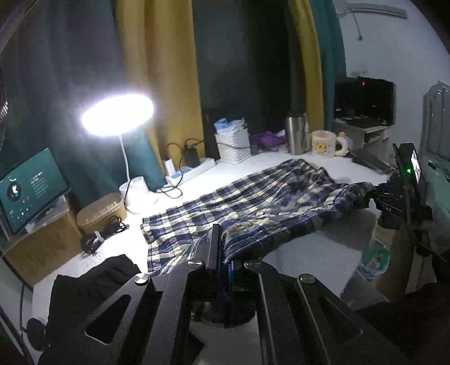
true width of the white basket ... 12.3 centimetres
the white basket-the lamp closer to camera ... the lamp
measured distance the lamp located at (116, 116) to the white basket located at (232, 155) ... 42.2 centimetres
